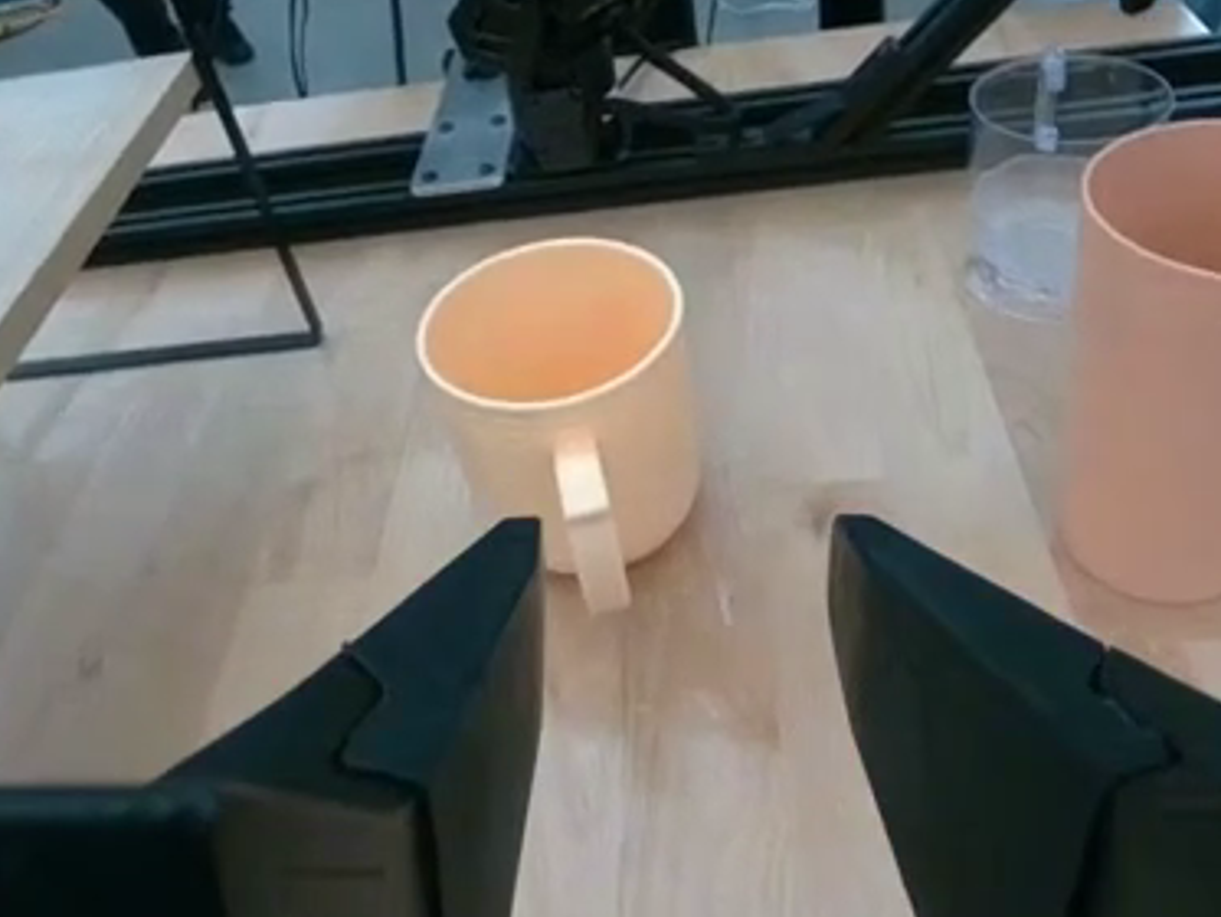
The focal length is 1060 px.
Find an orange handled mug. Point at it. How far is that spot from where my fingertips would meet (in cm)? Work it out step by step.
Where the fingertips would meet: at (692, 572), depth ≈ 11.0 cm
Orange handled mug: at (554, 348), depth ≈ 38.0 cm
Forward = object depth - fingertip depth = 38.0 - 11.0 = 27.0 cm
Right of the fingertips ≈ -2.4 cm
Down from the fingertips ≈ -3.3 cm
Distance = sqrt(forward^2 + right^2 + down^2) = sqrt(27.0^2 + (-2.4)^2 + (-3.3)^2) = 27.3 cm
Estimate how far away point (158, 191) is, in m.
0.606
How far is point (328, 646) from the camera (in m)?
0.368
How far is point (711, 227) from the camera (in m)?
0.525
